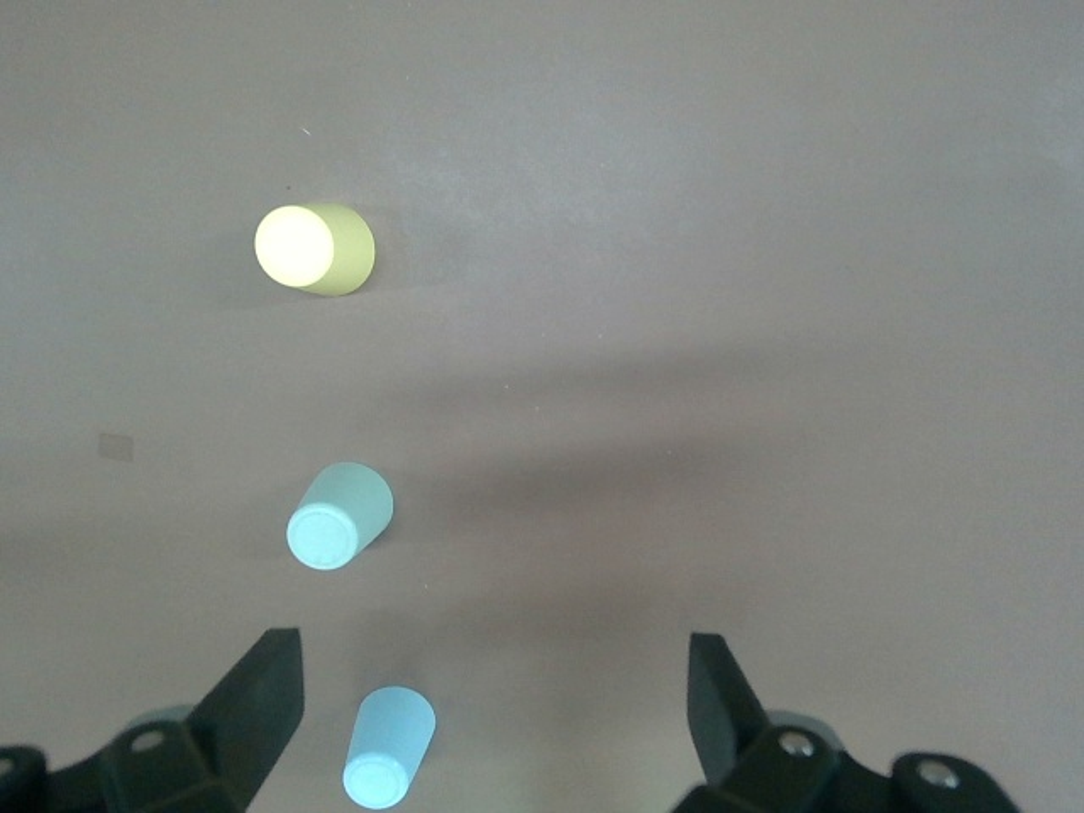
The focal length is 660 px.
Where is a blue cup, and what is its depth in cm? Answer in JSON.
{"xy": [392, 746], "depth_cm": 56.3}
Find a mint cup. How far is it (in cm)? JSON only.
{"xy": [339, 517], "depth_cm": 49.7}
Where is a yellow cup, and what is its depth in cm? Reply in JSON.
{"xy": [314, 249], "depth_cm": 46.5}
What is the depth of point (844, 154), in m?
0.53
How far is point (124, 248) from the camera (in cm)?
54.4
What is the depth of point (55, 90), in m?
0.52
